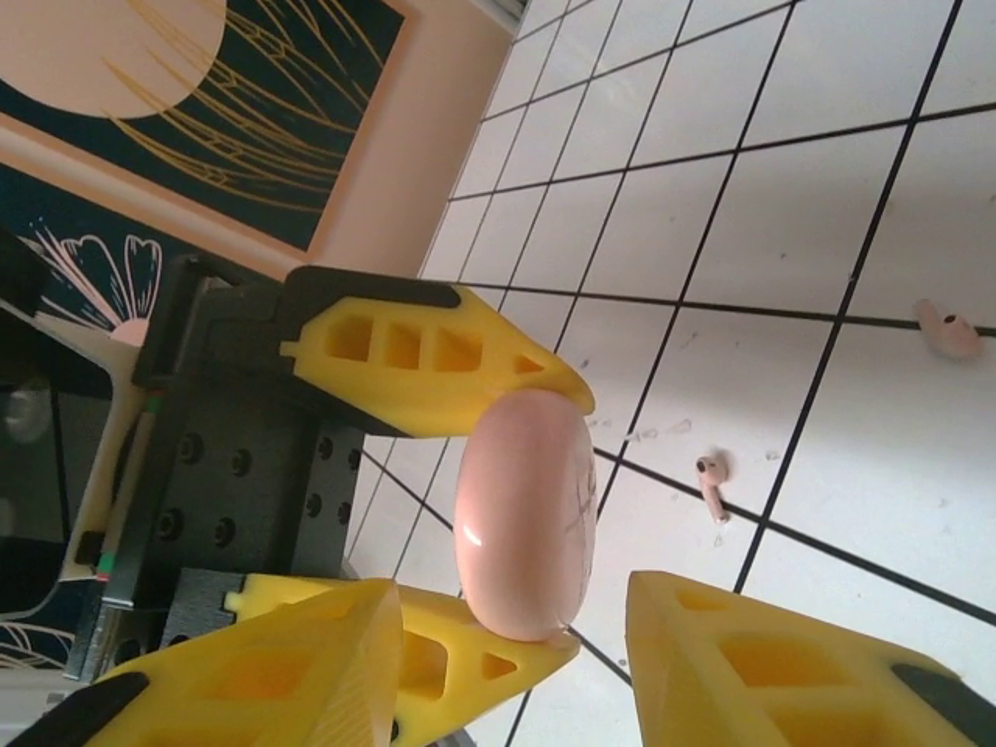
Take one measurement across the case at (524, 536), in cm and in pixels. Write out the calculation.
True span: about 4.5 cm
Edge pixels: (517, 638), (534, 391)
Span in the image = sqrt((534 - 517)^2 + (638 - 391)^2) = 248 px
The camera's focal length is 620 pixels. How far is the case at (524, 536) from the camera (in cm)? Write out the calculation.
Distance = focal length * true span / span in the image = 620 * 4.5 / 248 = 11.2 cm
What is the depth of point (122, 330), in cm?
64.3
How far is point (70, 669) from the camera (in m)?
0.127
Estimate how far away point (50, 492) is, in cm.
13.2
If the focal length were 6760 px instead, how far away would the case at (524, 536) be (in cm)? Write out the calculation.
Distance = focal length * true span / span in the image = 6760 * 4.5 / 248 = 122.7 cm
